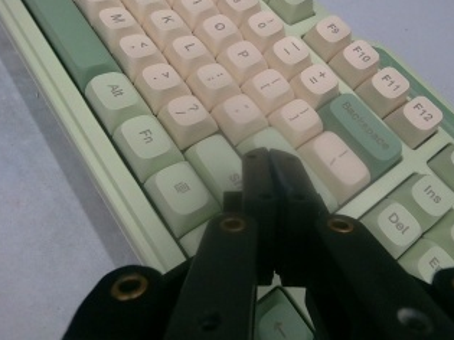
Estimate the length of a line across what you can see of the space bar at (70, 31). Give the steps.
Real size ≈ 1.7 cm
Opposite edges: (52, 44), (86, 22)
Apparent size = √((86 − 52)² + (44 − 22)²) = 40 px
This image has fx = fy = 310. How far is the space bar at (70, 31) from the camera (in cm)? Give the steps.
Distance = focal length × real size ÷ apparent size = 310 × 1.7 ÷ 40 = 13.2 cm
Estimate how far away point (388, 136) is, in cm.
12.6
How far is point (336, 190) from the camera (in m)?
0.12
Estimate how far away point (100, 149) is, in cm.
11.3
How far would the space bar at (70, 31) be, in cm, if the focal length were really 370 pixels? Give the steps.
Distance = focal length × real size ÷ apparent size = 370 × 1.7 ÷ 40 = 15.7 cm
